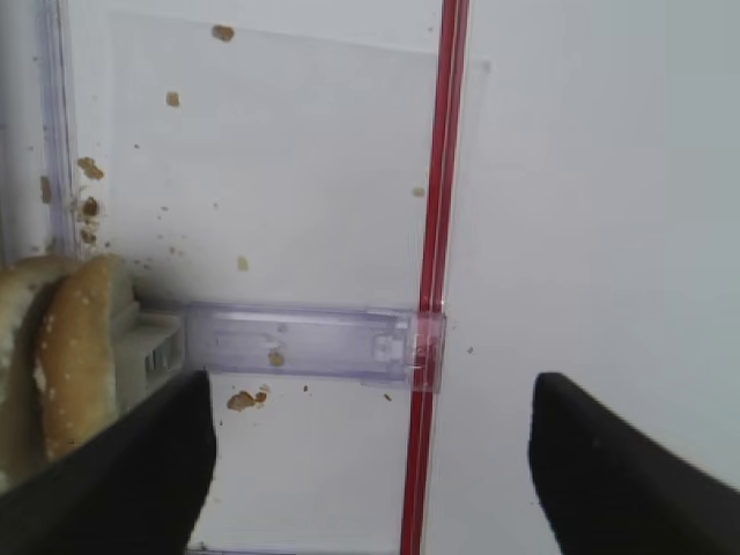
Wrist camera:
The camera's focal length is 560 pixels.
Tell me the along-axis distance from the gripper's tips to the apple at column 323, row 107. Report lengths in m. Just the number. Apple not visible
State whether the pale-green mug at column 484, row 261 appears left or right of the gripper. No pale-green mug in view
